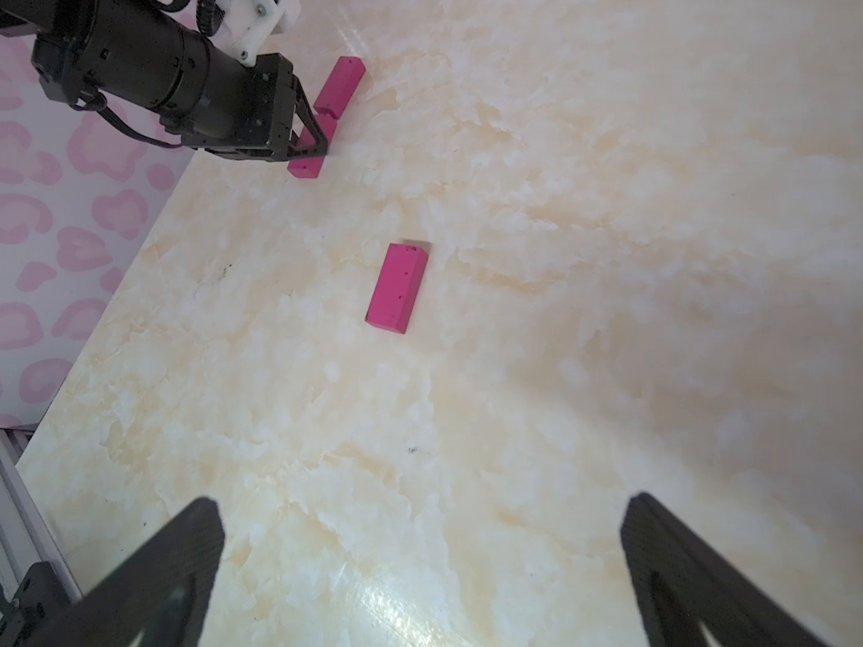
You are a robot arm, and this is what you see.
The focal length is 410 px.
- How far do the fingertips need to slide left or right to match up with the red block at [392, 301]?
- Left by 18 mm
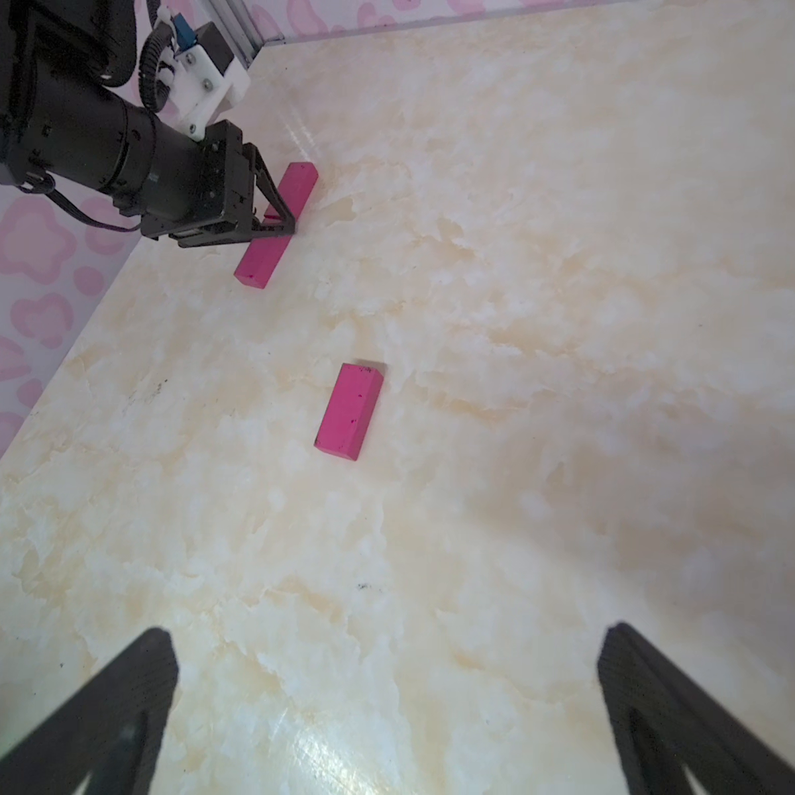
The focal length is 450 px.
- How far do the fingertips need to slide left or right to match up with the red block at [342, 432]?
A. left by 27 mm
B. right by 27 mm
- A
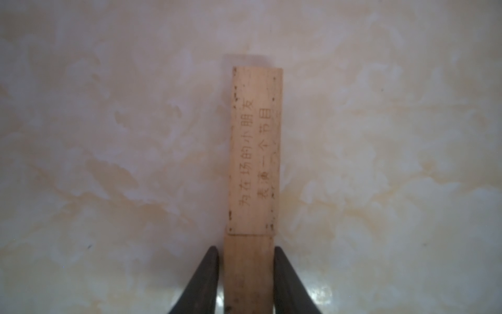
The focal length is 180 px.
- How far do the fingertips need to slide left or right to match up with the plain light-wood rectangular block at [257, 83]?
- Right by 5 mm
